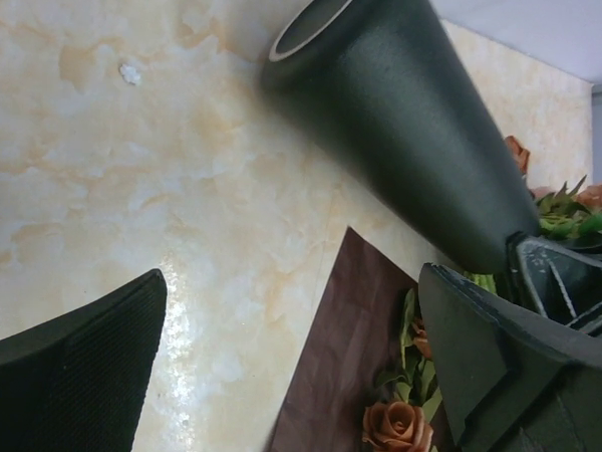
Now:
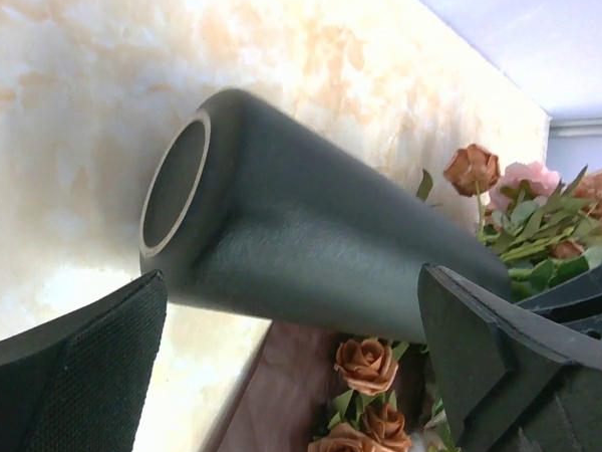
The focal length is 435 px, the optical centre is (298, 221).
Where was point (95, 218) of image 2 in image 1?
hidden
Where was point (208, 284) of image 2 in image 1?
moved
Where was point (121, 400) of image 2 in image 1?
on the gripper
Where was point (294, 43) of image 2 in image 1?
hidden
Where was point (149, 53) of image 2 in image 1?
[140, 167]
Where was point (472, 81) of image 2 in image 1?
[496, 76]
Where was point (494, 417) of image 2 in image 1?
on the gripper
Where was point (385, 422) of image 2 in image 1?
out of view
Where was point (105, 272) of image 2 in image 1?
hidden
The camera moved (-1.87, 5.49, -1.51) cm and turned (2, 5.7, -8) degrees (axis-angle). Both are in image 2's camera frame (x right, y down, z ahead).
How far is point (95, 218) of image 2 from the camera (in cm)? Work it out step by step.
In image 1: hidden, so can't triangulate
Depth by eye ≈ 21.0 cm
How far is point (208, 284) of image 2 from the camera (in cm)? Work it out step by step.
In image 1: it moved, so can't triangulate
Depth by eye ≈ 16.2 cm
